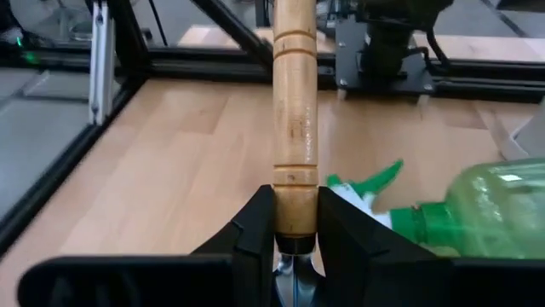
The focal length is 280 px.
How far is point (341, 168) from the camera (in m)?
0.295
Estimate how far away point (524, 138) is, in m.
0.270
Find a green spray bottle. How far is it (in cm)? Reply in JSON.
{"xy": [477, 205], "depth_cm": 18.9}
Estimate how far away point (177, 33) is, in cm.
51.8
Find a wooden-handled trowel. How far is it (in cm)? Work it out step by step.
Location: (294, 102)
Edges: (274, 153), (317, 152)
Apparent span = sqrt((317 - 274)^2 + (153 - 152)^2) = 43 px
True span: about 1.6 cm
Depth = focal length * true span / apparent span = 280 * 1.6 / 43 = 10.4 cm
